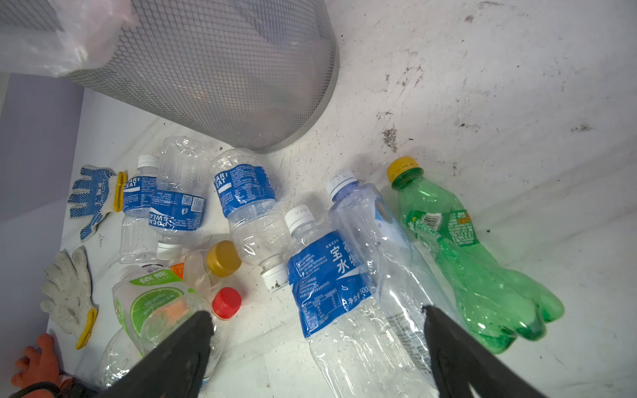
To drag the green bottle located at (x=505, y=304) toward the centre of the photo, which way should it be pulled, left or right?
Left.
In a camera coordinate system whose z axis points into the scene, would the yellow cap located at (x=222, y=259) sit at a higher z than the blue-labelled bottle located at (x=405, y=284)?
Yes.
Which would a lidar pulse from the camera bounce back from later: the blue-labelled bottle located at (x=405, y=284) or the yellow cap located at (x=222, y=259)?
The yellow cap.
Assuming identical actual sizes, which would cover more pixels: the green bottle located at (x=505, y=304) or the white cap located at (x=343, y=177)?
The green bottle.
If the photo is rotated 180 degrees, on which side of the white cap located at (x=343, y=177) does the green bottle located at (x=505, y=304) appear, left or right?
Left.
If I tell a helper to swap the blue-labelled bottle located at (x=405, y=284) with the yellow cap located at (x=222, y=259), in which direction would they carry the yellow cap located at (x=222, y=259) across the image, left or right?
Right.
